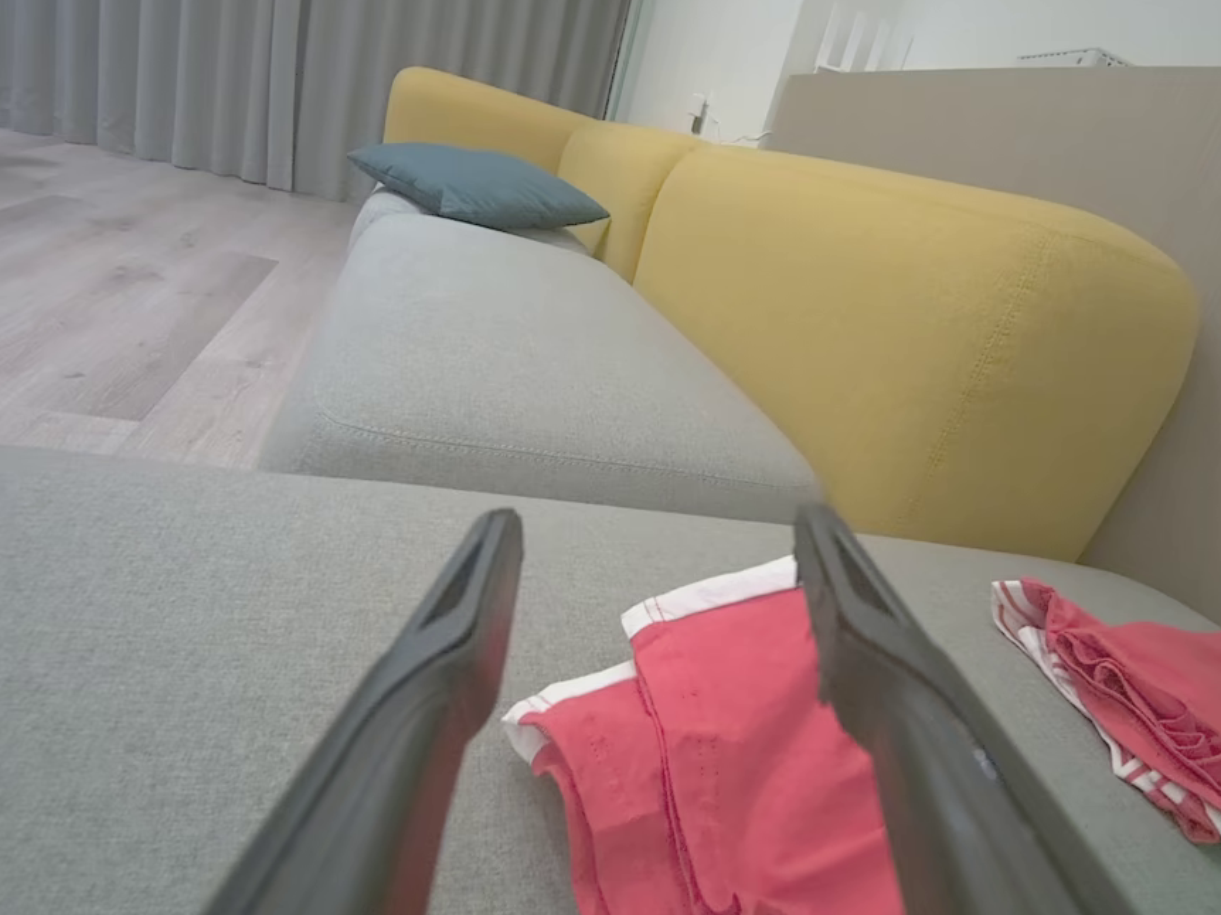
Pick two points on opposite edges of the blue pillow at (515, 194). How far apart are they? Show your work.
Real size ≈ 65.6 cm
Edge pixels: (350, 156), (606, 216)
Size in pixels = √((606 − 350)² + (216 − 156)²) = 263 px
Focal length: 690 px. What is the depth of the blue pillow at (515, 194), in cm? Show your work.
Distance = focal length × real size / size in pixels = 690 × 65.6 / 263 = 172.1 cm
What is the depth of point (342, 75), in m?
3.123
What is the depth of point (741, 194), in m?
1.192
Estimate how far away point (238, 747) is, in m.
0.235
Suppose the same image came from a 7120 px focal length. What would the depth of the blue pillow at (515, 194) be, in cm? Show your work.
Distance = focal length × real size / size in pixels = 7120 × 65.6 / 263 = 1775.9 cm
